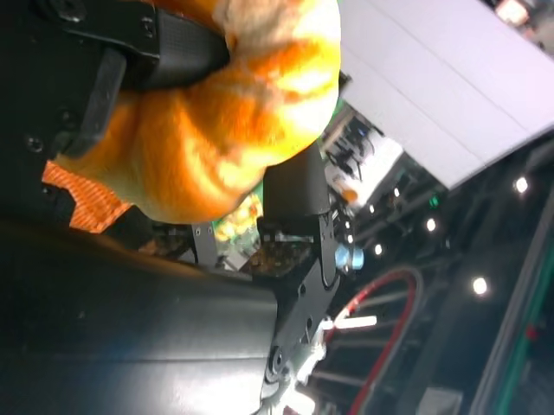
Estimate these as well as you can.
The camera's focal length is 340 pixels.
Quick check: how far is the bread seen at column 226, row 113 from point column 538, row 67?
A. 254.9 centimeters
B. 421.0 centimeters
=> A.
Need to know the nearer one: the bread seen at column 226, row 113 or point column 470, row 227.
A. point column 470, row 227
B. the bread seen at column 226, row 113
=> B.
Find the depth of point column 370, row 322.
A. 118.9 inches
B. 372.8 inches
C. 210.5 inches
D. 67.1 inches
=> C.
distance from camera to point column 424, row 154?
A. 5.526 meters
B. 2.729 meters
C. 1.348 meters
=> B.
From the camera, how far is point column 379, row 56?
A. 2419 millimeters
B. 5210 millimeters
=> A.
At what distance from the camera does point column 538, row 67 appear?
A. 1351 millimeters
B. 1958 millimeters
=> B.
